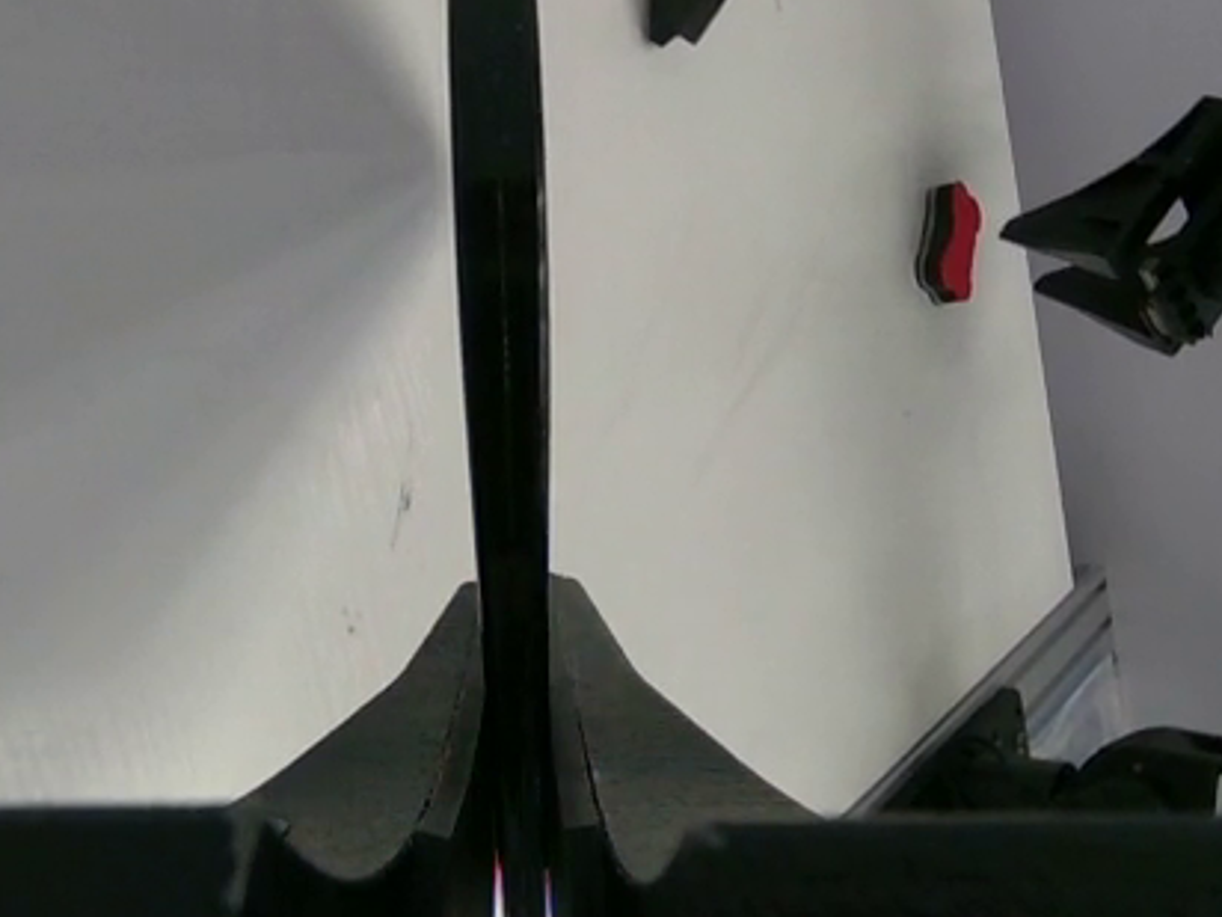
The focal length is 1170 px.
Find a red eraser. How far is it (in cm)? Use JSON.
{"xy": [953, 215], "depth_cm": 69.7}
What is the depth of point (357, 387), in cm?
38.5
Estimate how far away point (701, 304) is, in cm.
53.1
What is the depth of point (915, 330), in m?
0.690
